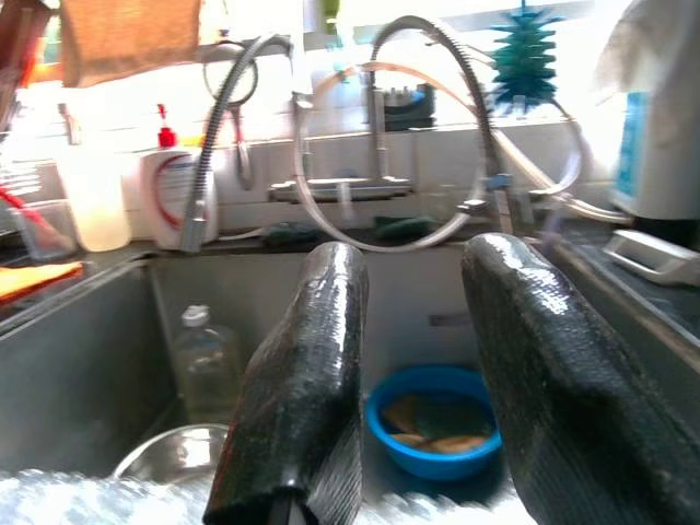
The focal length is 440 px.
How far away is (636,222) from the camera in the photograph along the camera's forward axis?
42.3cm

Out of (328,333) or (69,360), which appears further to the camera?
(69,360)

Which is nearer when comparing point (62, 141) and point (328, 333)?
point (328, 333)

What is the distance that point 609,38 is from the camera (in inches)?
15.87

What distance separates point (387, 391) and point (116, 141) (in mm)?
522

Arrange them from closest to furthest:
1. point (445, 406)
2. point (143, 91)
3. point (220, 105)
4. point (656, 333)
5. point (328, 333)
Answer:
point (328, 333) < point (656, 333) < point (220, 105) < point (445, 406) < point (143, 91)

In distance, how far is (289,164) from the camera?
56.6 centimetres

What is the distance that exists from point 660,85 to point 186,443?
0.57m

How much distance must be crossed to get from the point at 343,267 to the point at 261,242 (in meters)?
0.49

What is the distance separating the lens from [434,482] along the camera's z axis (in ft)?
1.43

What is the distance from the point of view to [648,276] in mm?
333

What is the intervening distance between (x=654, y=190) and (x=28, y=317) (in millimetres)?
602

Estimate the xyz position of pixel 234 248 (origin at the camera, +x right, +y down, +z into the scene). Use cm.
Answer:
(-15.0, -0.5, 55.6)

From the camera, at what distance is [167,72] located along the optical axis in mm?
593

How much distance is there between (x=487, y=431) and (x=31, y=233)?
0.63 meters

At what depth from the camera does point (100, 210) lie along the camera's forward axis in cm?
59.3

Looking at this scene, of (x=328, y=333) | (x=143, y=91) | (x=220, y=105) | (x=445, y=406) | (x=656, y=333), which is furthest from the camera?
(x=143, y=91)

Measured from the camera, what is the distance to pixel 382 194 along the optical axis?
519 mm

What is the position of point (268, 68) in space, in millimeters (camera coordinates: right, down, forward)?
(-108, -243, 566)

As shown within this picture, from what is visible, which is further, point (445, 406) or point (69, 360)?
point (445, 406)

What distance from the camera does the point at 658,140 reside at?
376 millimetres

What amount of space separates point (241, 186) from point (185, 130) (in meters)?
0.12

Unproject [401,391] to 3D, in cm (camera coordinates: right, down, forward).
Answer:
(6.5, 17.5, 54.1)
